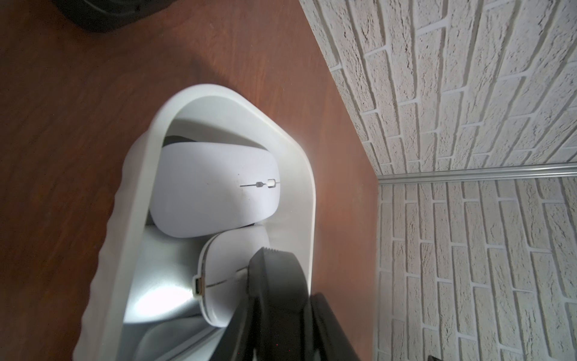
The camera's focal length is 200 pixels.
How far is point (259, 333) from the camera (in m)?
0.069
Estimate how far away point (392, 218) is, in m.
0.841
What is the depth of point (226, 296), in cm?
12.2
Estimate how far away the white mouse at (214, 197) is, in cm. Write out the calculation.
Real size ≈ 5.4 cm
Edges: (214, 143), (214, 232)
Size in the image = 232 − 143 = 89 px
Depth = focal length × real size / size in the image = 200 × 5.4 / 89 = 12.1 cm
